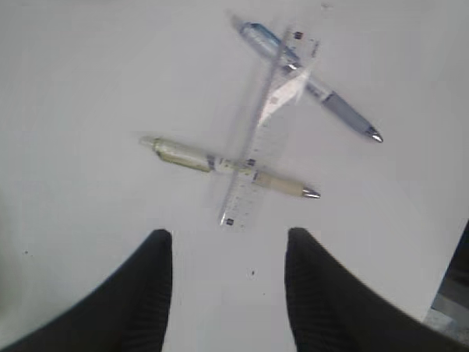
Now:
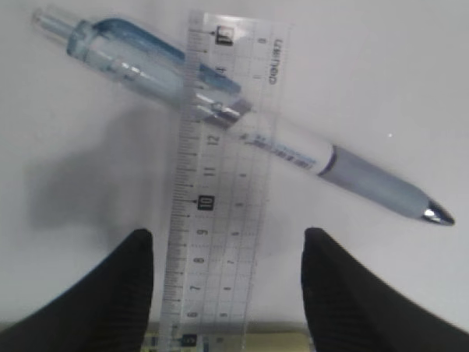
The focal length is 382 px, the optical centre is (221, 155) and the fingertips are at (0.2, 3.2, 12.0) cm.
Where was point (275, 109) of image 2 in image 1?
[310, 69]
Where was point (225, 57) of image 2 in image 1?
[296, 43]
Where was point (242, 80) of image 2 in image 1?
[300, 54]
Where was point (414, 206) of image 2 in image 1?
[362, 126]
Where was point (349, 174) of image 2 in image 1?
[335, 103]
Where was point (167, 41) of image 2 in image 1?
[275, 34]
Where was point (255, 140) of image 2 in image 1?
[299, 79]
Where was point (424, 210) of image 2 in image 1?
[367, 129]
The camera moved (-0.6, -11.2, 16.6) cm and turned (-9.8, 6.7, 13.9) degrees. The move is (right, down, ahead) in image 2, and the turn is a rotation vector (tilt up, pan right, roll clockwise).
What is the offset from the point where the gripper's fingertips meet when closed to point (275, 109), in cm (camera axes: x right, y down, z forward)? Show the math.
In image 1: (310, 69)
Lens distortion: small
With the camera's turn undone = (310, 69) rotated by (9.8, -6.7, -13.9) degrees = (236, -15)
Shift in y = -15 - 109 = -124 px
Pixels from centre = -15 - 155 = -170 px
Depth = (focal length * move down - pixels from centre * move ahead) / shift = (382 * (-11.2) - (-170) * 16.6) / (-124) = (-4278.4 - (-2822)) / (-124) = -1456.4 / (-124) = 11.7 cm
Right of the camera = (x - centre x) * depth / focal length = (275 - 221) * 11.7 / 382 = 1.7 cm
Down from the camera = (y - centre y) * depth / focal length = (109 - 155) * 11.7 / 382 = -1.4 cm
From the fingertips = (right, down, depth) - fingertips = (1.7, -1.4, 11.7) - (0.2, 3.2, 12.0) = (1.5, -4.6, -0.3) cm
Between the fingers? no
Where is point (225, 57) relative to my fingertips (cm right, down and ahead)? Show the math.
In image 1: (296, 43)
Lens distortion: small
With the camera's turn undone = (296, 43) rotated by (9.8, -6.7, -13.9) degrees = (216, -41)
Shift in y = -41 - 57 = -98 px
Pixels from centre = -41 - 155 = -196 px
Depth = (focal length * move down - pixels from centre * move ahead) / shift = (382 * (-11.2) - (-196) * 16.6) / (-98) = (-4278.4 - (-3253.6)) / (-98) = -1024.8 / (-98) = 10.5 cm
Right of the camera = (x - centre x) * depth / focal length = (225 - 221) * 10.5 / 382 = 0.1 cm
Down from the camera = (y - centre y) * depth / focal length = (57 - 155) * 10.5 / 382 = -2.7 cm
From the fingertips = (right, down, depth) - fingertips = (0.1, -2.7, 10.5) - (0.2, 3.2, 12.0) = (-0.1, -5.9, -1.5) cm
Between the fingers? no
